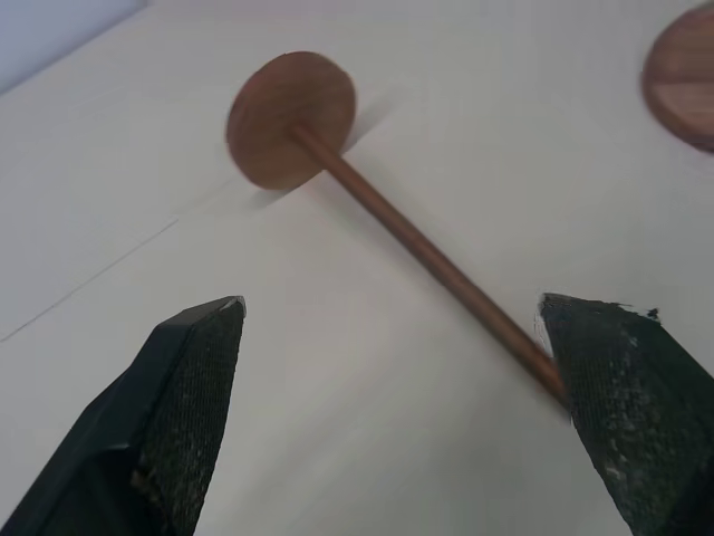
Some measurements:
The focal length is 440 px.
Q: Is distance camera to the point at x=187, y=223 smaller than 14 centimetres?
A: no
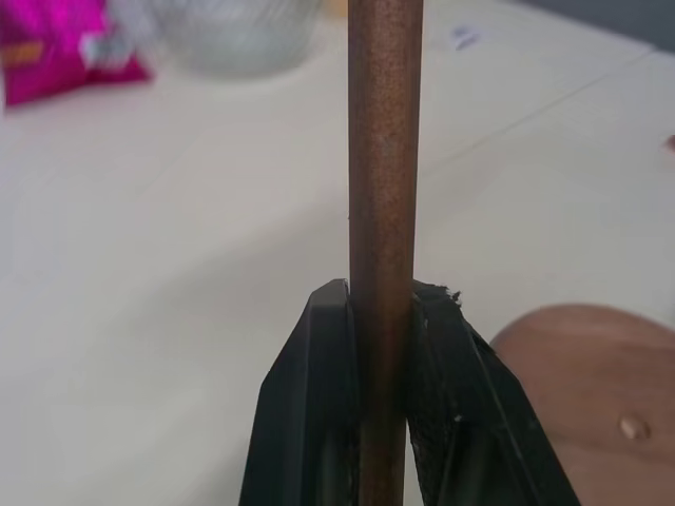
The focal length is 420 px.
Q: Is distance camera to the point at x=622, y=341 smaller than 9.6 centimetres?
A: no
